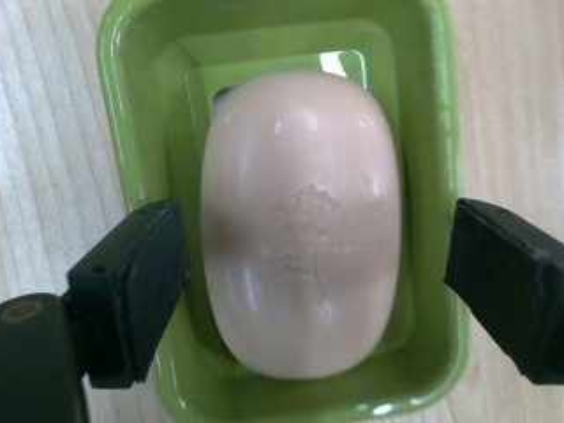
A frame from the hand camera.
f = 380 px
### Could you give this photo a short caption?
Bar of soap in a green dish

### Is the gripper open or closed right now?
The gripper is open, with its two black jaws spread apart.

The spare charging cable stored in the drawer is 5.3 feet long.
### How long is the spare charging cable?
5.3 feet

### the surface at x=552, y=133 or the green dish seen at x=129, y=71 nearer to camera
the green dish seen at x=129, y=71

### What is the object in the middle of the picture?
A pinkish bar of soap

